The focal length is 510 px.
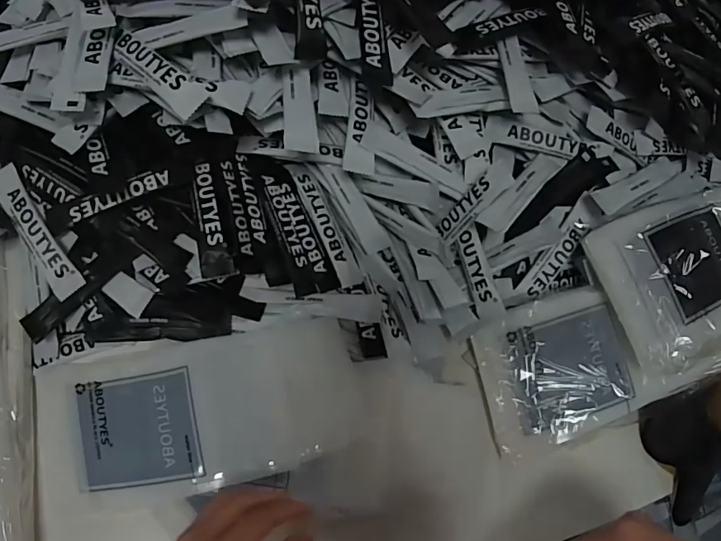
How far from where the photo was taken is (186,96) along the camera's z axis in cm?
30.5

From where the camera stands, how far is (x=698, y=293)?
13.92 inches

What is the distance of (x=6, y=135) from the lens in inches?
13.28

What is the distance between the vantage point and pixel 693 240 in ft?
1.224

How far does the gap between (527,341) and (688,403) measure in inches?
8.32

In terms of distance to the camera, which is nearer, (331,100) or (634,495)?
(331,100)

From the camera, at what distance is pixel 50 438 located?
330mm

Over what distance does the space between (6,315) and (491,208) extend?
39.8 centimetres

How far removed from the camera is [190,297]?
38.7 cm

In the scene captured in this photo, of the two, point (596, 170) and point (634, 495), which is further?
point (634, 495)

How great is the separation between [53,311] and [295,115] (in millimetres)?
240

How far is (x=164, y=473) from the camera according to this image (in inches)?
13.23

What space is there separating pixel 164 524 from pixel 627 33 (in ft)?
1.831

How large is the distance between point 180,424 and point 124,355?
72mm

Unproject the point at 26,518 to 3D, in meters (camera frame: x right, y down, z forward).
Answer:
(-0.249, 0.190, 0.289)

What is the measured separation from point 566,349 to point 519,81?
22.6 cm

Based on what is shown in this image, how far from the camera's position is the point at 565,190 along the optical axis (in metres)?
0.418

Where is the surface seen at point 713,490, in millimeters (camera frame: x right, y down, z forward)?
(554, 332, 587)

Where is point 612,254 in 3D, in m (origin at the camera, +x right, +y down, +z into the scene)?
(0.210, -0.014, 0.384)

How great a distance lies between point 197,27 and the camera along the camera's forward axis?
1.028ft
